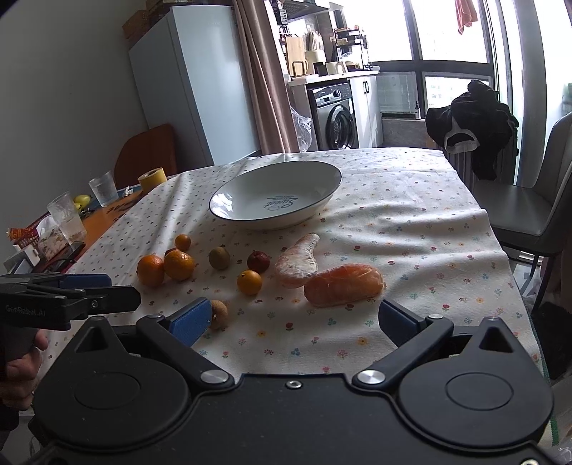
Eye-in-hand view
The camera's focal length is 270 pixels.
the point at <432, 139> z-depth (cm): 109.7
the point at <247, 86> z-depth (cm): 125.0
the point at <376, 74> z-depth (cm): 242.5
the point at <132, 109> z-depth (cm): 123.9
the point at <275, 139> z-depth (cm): 140.8
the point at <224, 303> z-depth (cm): 26.8
